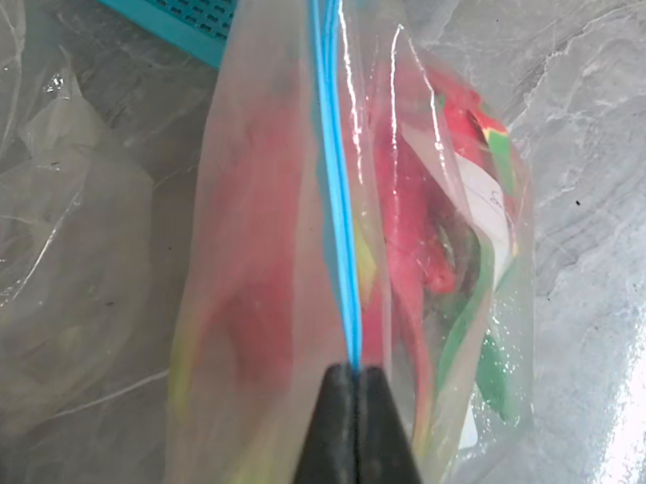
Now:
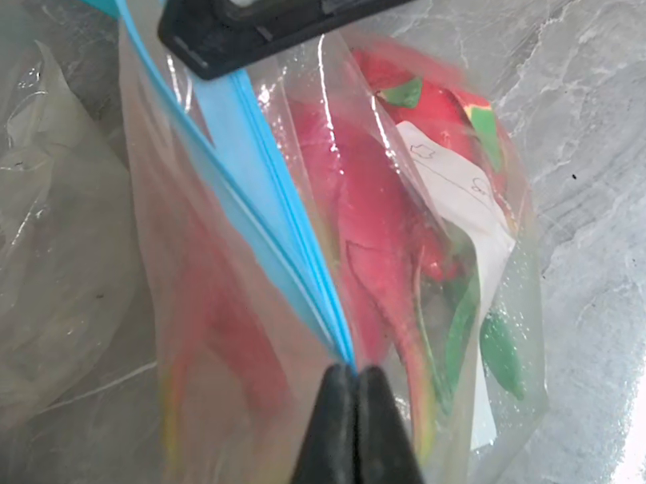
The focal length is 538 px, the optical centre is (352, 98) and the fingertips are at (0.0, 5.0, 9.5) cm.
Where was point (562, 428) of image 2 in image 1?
[565, 448]
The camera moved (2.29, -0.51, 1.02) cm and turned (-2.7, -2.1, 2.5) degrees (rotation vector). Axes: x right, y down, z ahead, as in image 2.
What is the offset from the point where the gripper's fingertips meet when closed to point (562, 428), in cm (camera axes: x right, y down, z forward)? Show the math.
Match in image 1: (565, 448)
Lens distortion: small
With the camera's turn undone = (565, 448) rotated by (2.7, 2.1, -2.5) degrees = (596, 408)
Parallax in x = 596 - 562 = 34 px
Pixels from centre = 596 - 352 = 244 px
Depth = (focal length * move right - pixels from centre * move ahead) / parallax = (538 * 2.29 - 244 * 1.02) / 34 = (1232.02 - 248.88) / 34 = 983.14 / 34 = 28.9 cm
Right of the camera: about 11.3 cm
Down from the camera: about 16.6 cm
From the fingertips = (right, down, depth) - fingertips = (11.3, 16.6, 28.9) - (0.0, 5.0, 9.5) = (11.3, 11.6, 19.4) cm
Between the fingers? no
